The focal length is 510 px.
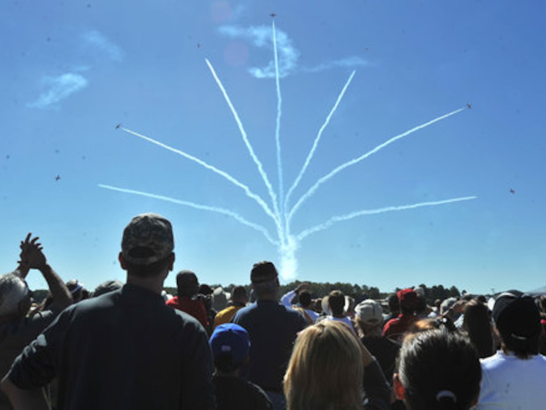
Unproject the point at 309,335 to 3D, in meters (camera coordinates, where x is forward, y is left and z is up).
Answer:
(2.90, -0.21, -0.74)

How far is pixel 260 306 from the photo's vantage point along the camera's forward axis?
18.2 ft

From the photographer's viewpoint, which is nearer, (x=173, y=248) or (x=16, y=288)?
(x=173, y=248)

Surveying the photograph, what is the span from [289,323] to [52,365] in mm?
2890

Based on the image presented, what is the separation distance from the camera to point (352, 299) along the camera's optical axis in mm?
10460

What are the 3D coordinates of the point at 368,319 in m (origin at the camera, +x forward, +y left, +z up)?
(5.80, -1.08, -1.30)

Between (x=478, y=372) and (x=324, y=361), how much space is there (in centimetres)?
79

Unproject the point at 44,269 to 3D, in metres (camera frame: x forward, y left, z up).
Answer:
(4.16, 1.83, -0.52)

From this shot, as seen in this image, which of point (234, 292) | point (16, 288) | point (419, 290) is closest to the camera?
point (16, 288)

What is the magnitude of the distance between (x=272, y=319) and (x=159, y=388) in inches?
107

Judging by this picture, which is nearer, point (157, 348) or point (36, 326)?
point (157, 348)

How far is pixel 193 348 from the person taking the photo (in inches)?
110

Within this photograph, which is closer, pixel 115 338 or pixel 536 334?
pixel 115 338

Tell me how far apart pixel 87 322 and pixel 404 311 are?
4739 millimetres

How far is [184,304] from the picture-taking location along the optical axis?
6.95m

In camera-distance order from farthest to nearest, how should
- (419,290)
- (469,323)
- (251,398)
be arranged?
(419,290) → (469,323) → (251,398)

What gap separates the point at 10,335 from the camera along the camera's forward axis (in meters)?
4.20

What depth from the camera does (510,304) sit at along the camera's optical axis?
154 inches

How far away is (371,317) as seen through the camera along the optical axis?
228 inches

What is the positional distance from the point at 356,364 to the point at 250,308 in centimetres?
283

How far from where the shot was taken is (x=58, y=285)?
13.5 ft

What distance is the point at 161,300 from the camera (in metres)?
2.97

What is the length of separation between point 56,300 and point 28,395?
1356 millimetres
